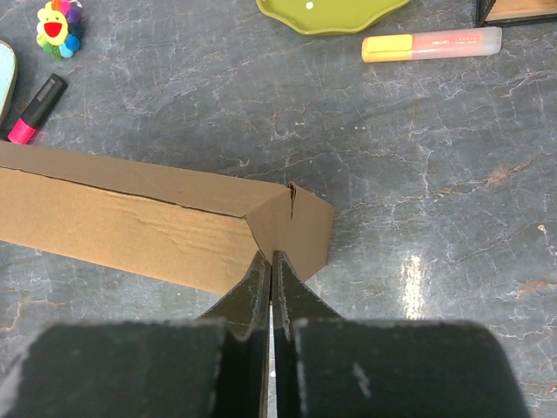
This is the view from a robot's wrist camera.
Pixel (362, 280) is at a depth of 33.3 centimeters.
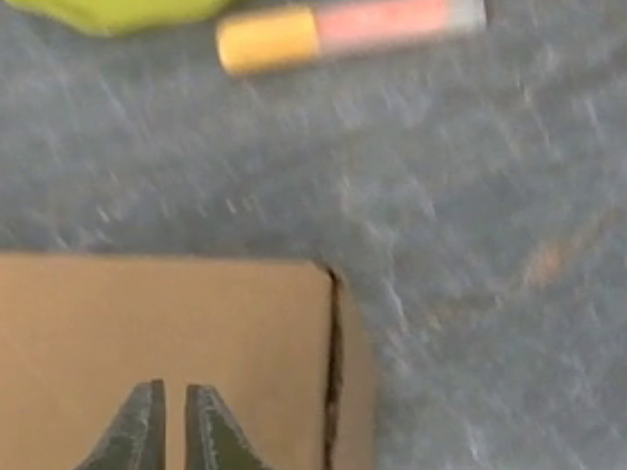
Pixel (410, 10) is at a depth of 40.0 centimeters.
